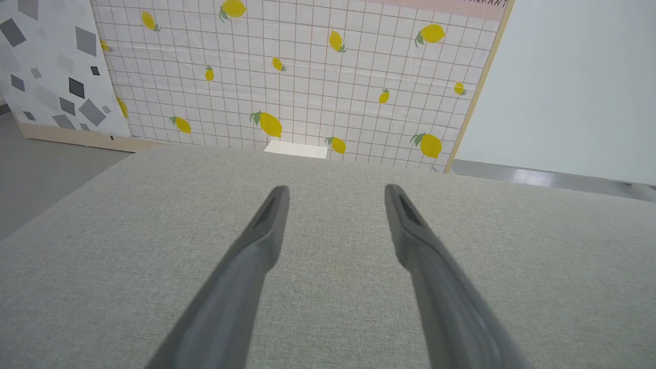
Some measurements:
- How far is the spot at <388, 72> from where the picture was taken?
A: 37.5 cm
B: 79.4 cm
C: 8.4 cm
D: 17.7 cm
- B
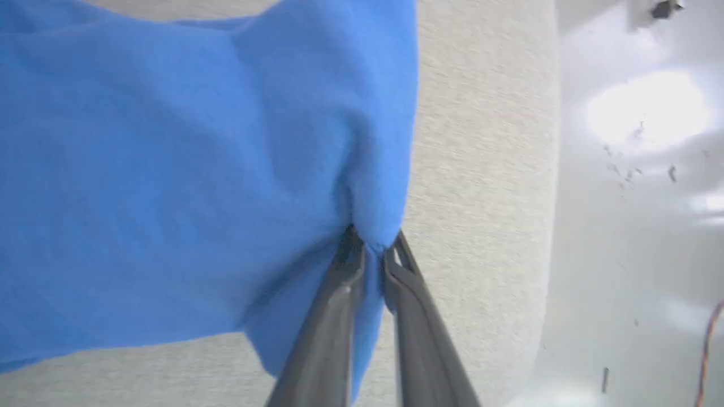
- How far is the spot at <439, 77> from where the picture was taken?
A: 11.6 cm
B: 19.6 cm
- B
